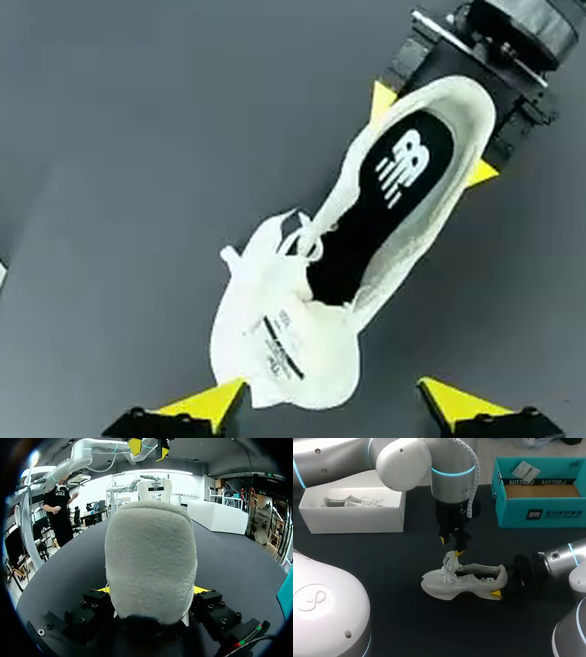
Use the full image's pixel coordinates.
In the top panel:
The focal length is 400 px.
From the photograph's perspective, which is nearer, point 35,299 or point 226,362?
point 226,362

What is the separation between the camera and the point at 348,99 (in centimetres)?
33.3

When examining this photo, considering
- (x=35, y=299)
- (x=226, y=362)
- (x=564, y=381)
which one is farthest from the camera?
(x=35, y=299)

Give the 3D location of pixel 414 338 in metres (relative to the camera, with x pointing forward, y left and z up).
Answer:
(0.320, -0.105, -0.104)

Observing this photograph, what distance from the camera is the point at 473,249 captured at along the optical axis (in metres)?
0.32

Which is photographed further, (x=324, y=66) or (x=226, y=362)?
(x=324, y=66)

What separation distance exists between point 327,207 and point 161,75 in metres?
0.22

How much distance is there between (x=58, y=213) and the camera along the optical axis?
346 mm

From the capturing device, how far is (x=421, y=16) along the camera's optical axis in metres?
0.26

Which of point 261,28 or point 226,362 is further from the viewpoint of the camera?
point 261,28

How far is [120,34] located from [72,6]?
0.10 metres

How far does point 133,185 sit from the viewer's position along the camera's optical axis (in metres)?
0.34

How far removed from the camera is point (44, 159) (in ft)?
1.15

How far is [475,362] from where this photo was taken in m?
0.32

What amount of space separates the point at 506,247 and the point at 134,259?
337 millimetres

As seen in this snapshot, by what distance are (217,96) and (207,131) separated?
0.03 meters

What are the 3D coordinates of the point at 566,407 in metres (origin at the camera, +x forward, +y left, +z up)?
(0.305, -0.282, -0.198)

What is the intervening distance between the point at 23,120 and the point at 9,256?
0.15 m

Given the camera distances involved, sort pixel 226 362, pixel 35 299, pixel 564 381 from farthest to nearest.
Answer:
pixel 35 299, pixel 564 381, pixel 226 362

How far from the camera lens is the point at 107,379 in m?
0.34

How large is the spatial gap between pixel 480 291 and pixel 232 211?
0.23 meters

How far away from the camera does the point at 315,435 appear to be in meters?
0.32

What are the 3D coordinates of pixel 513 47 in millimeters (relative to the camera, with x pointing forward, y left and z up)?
(202, -135, 110)
